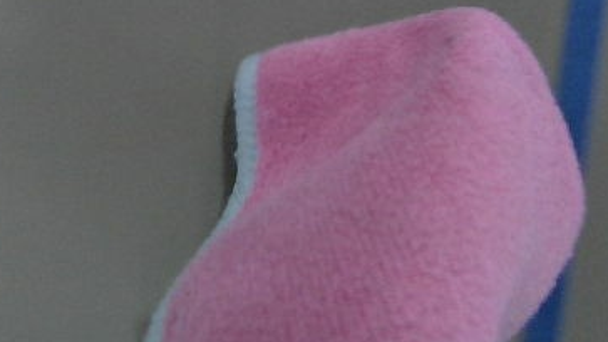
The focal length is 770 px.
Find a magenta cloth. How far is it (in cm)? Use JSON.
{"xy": [402, 220], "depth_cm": 14.0}
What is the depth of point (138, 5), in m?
0.208
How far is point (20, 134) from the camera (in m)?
0.212
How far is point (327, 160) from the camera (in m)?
0.165
